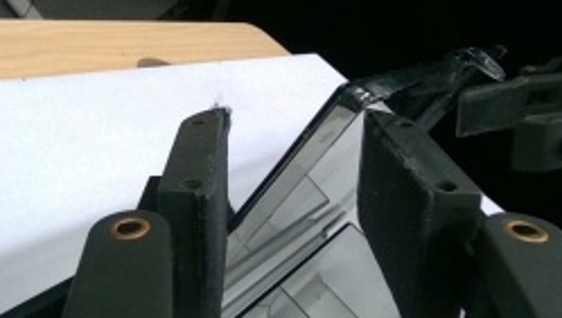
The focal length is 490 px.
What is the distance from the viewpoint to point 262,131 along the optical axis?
406 mm

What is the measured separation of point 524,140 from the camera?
215 mm

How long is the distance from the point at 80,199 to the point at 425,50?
1.068 meters

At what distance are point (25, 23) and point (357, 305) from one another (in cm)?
33.2

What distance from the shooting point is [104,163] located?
0.933ft

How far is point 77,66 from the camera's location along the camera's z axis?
0.378 meters

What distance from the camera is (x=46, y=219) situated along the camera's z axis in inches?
9.28

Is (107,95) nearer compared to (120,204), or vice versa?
(120,204)

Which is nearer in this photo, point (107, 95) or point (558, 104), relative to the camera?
point (558, 104)

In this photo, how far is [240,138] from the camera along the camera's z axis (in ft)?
1.254

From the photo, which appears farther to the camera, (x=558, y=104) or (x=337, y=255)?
(x=337, y=255)

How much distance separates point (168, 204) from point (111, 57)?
0.372 m

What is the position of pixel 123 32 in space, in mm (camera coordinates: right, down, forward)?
(-152, -121, 453)

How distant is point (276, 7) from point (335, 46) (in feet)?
0.730

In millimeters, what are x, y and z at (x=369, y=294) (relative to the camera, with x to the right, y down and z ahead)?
(55, 85, 322)

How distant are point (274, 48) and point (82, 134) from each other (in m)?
0.375

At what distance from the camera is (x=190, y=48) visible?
50.2 cm

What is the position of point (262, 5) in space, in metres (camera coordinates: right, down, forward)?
(-0.055, -0.453, 1.414)

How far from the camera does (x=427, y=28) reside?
1.174 m

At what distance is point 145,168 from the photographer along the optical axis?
0.300 metres

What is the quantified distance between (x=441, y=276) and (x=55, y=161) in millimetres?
241
